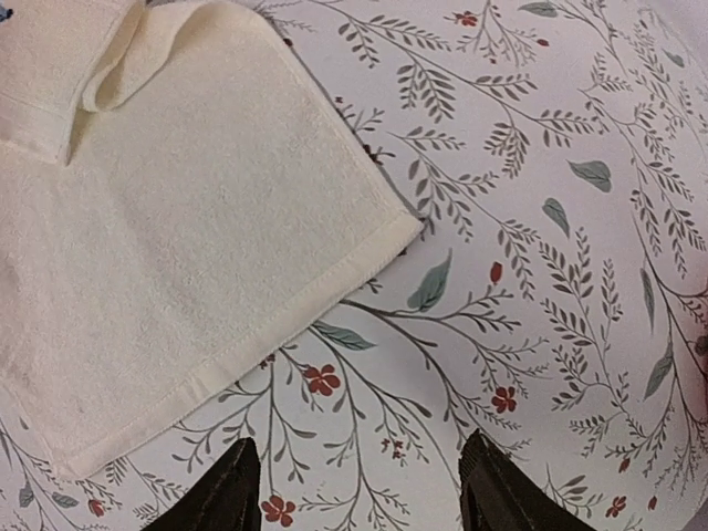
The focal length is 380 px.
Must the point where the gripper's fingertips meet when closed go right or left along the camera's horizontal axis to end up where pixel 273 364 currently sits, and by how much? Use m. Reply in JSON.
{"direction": "left", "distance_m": 0.039}

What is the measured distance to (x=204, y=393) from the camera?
163 millimetres

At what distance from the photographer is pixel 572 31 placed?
0.623 feet

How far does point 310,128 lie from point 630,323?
8.07 inches

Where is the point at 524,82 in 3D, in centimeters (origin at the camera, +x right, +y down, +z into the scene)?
(9.6, -10.3, 18.4)

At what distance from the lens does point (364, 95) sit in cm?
17.8

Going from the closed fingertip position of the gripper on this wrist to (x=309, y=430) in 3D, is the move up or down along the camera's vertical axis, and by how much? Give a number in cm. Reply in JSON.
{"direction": "down", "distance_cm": 2.6}

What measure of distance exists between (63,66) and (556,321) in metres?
0.309

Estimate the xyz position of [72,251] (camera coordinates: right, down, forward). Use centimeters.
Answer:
(-15.2, -0.6, 16.3)

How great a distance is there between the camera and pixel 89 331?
16.1 cm

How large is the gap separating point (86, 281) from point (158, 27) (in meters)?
0.154

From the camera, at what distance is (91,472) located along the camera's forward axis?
6.10 inches

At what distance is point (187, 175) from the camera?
0.170 meters

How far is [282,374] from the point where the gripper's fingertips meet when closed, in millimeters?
80

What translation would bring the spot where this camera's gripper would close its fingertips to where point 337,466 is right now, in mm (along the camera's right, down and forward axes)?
(-10, 45, 69)

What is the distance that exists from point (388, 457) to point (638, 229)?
0.623ft

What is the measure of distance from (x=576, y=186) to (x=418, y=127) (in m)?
0.093

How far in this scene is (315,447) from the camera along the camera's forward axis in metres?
0.163

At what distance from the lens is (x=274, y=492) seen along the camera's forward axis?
0.160m

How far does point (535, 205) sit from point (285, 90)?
0.462 ft

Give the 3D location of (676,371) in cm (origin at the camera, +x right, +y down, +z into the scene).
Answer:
(20.5, 6.9, 17.4)

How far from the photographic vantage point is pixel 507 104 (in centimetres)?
18.2
